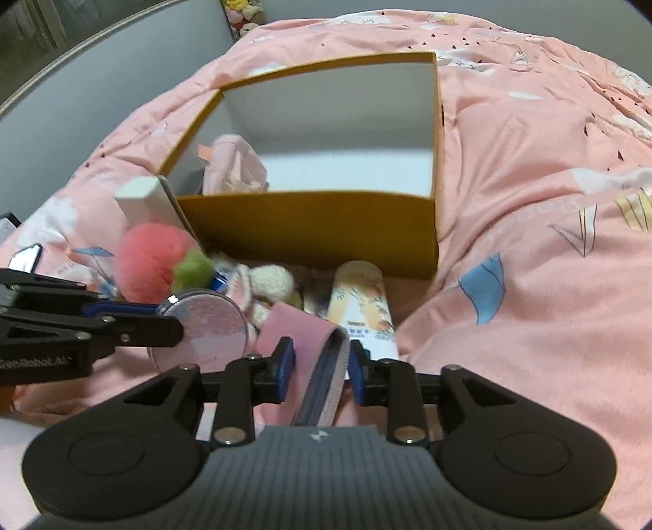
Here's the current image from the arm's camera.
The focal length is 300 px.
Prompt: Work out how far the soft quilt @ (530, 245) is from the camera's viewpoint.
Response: 0.150 m

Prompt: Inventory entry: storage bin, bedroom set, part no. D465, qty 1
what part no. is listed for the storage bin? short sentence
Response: The storage bin's part number is D465.

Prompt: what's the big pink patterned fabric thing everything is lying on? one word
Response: Bedding

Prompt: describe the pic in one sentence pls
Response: A robot gripper is over a pink patterned bed cover, with an open mustard-edged box, a fuzzy pink ball, a round clear-lidded item, a tube and other small items in front of it.

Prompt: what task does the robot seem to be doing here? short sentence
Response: It looks like it's picking up small items to put them in the open box.

